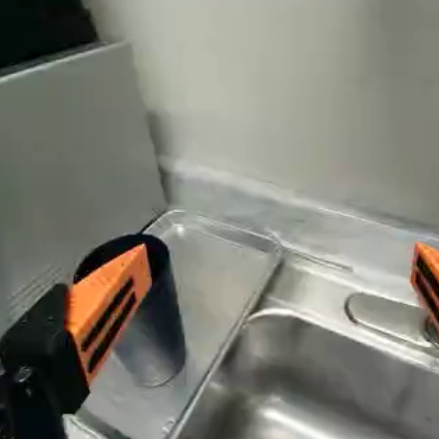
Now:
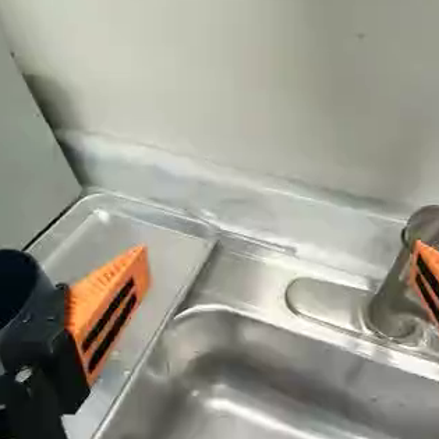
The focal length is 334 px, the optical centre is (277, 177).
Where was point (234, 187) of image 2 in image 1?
[300, 209]
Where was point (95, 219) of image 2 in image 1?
[173, 232]
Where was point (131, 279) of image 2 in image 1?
on the gripper
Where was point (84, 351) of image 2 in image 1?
on the gripper
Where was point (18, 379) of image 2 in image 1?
on the gripper
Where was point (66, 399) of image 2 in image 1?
on the gripper
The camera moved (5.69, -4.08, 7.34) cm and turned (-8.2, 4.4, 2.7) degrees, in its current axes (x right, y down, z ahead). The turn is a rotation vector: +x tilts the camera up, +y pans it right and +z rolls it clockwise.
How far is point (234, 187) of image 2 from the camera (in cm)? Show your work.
Match in image 1: (300, 209)
Lens distortion: small
Corrected for the turn = (300, 209) rotated by (8.2, -4.4, -2.7) degrees = (275, 161)
Parallax in x = 275 − 234 = 41 px
Pixels from centre = 275 − 277 = -2 px
Depth = (focal length × move right − pixels from centre × move ahead) ÷ parallax = (334 × 5.69 − (-2) × 7.34) ÷ 41 = (1900.46 − (-14.68)) ÷ 41 = 1915.14 ÷ 41 = 46.7 cm
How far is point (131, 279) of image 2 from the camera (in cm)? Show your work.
Match in image 1: it moves with the camera, so can't triangulate
Estimated depth ≈ 16.3 cm
